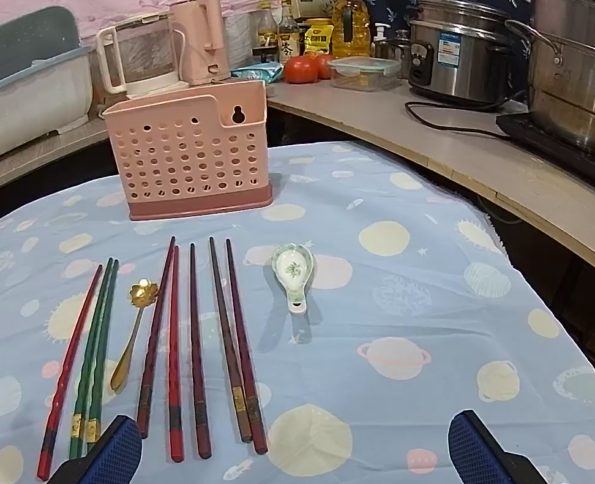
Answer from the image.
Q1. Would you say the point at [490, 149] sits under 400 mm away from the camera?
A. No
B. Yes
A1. A.

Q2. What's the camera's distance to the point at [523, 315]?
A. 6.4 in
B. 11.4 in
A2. B.

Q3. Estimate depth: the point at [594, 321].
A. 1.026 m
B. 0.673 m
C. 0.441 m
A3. C.

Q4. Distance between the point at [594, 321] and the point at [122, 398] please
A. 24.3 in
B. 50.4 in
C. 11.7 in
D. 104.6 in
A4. A.

